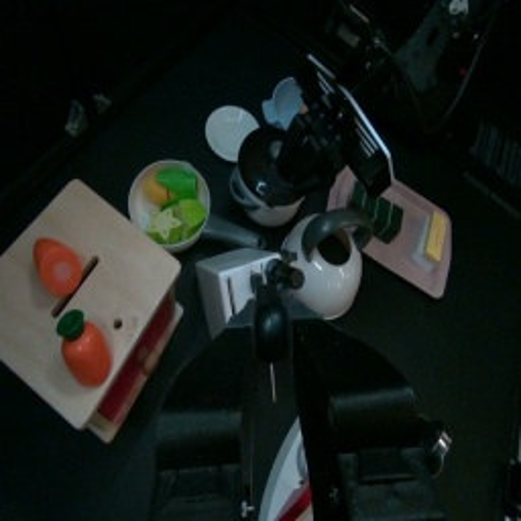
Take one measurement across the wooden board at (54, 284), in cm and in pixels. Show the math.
Actual size ≈ 13.7 cm
Edge pixels: (10, 248), (131, 348)
Apparent size = √((131 − 10)² + (348 − 248)²) = 157 px
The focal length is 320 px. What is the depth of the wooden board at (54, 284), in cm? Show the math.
Distance = focal length × actual size / apparent size = 320 × 13.7 / 157 = 27.9 cm
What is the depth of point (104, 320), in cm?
28.8
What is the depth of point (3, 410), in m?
0.343
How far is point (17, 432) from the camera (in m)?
0.337
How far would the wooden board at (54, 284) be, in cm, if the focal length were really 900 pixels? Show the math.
Distance = focal length × actual size / apparent size = 900 × 13.7 / 157 = 78.5 cm
